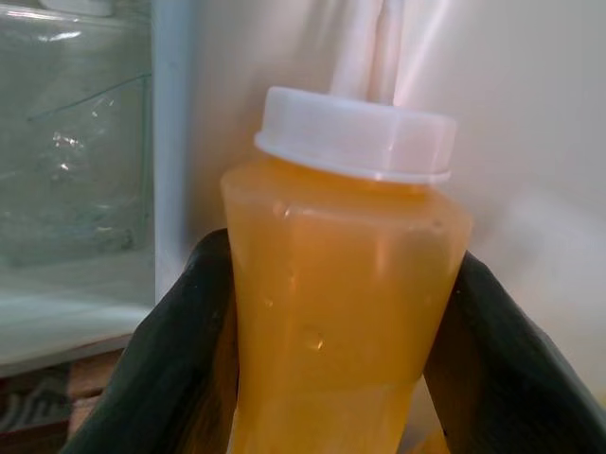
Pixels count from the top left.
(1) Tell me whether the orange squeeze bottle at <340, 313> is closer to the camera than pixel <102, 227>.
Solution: Yes.
